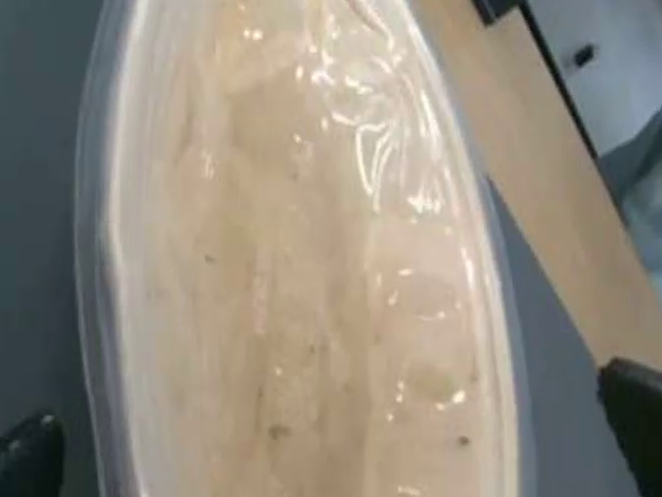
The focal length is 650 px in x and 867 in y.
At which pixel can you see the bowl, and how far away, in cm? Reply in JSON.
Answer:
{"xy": [300, 342], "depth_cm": 20.1}

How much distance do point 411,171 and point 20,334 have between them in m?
0.13

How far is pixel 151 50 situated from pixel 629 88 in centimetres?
282.0

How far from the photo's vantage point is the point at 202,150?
0.17 meters

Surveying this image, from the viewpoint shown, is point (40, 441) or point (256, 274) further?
point (256, 274)

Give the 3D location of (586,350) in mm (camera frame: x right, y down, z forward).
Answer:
(191, 59, 502)

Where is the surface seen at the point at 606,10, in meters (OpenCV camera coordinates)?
(1.014, -0.653, 2.586)

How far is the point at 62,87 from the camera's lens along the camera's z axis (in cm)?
18.2

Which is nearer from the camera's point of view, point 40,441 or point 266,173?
point 40,441

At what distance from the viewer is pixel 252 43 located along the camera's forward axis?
0.20m

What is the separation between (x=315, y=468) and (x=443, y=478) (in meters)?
0.04

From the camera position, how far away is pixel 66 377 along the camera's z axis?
0.16 metres

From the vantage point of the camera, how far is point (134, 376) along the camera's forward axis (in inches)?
4.09

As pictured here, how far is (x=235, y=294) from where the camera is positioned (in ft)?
0.62

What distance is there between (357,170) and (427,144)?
26 mm

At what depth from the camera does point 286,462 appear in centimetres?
18.3

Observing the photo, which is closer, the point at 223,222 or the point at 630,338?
the point at 223,222

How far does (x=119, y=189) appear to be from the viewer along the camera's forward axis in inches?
4.34
